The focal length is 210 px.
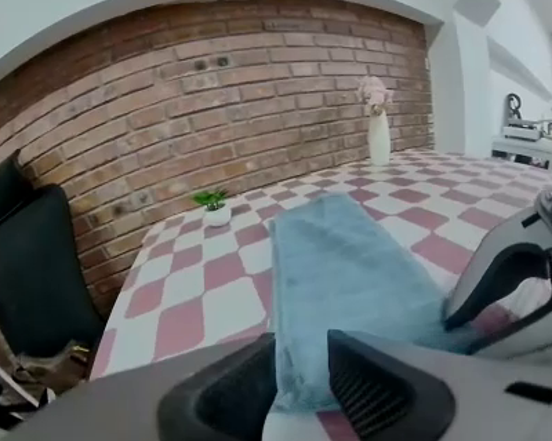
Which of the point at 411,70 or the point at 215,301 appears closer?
the point at 215,301

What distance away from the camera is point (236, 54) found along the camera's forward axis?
58.3 cm

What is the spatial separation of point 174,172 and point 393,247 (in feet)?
2.155

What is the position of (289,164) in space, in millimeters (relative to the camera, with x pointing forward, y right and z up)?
(761, 47, 209)

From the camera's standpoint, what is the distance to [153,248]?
1.545 feet

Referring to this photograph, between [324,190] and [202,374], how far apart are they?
1.781ft

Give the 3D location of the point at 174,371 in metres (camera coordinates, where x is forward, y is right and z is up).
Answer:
(0.065, -0.040, -0.056)

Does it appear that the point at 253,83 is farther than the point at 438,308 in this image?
Yes

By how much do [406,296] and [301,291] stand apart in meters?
0.108

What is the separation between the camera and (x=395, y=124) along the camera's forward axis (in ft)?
2.814

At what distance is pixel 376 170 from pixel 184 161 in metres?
0.642

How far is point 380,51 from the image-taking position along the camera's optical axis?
71.3 cm

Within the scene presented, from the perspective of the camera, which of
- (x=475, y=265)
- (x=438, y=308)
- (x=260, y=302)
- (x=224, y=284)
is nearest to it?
(x=475, y=265)

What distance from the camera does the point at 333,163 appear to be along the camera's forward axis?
0.818 m

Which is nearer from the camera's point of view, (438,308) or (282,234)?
(438,308)

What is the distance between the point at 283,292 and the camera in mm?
231

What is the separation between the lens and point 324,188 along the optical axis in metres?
0.583

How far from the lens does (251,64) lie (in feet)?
1.991

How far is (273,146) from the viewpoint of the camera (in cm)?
72.3

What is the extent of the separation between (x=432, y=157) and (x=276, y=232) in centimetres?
75.6

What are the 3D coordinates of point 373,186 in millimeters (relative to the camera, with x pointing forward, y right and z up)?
(512, 256, 92)

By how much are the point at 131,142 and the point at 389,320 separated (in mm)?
768

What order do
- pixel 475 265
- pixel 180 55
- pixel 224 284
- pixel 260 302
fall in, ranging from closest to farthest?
pixel 475 265 < pixel 260 302 < pixel 224 284 < pixel 180 55
